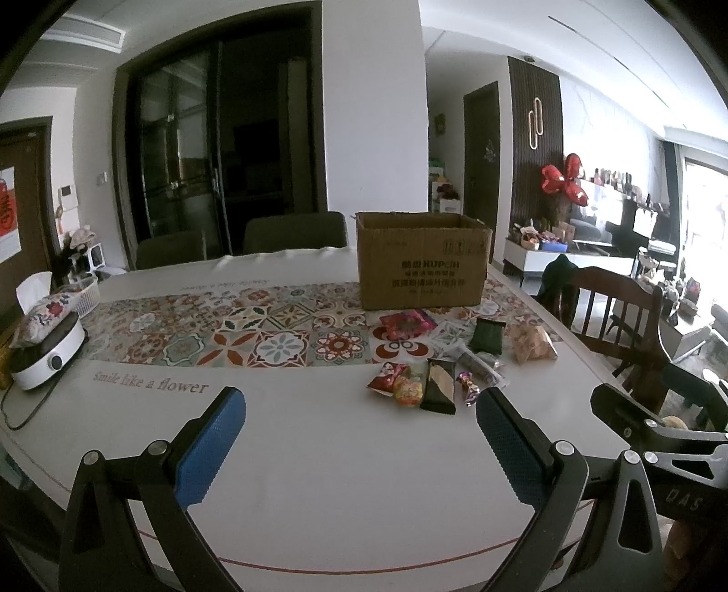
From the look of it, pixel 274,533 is 0.17 m from the camera.
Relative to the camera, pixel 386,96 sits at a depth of 1.23 m.
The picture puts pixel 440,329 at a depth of 0.44 m.
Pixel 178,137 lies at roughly 1.30 m from the camera.
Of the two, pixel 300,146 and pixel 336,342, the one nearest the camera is pixel 336,342.
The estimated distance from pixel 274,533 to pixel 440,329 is 0.37 m.
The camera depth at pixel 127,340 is 0.42 m.
